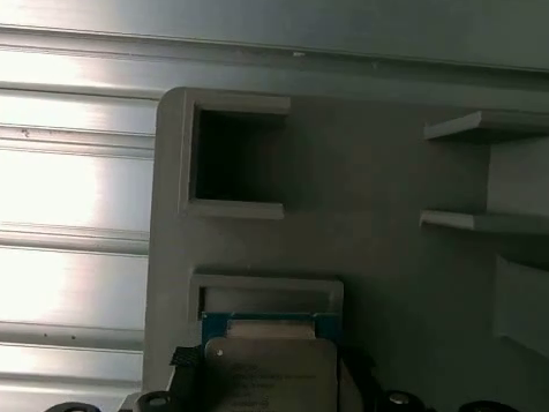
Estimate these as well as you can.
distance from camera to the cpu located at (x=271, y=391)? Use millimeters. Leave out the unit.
143
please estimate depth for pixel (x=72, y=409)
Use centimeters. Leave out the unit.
10.0
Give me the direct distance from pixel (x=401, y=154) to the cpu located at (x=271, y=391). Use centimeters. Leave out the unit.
10.3
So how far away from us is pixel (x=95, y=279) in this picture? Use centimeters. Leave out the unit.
18.2
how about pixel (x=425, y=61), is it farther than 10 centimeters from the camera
yes
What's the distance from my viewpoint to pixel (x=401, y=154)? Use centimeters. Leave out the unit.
18.6
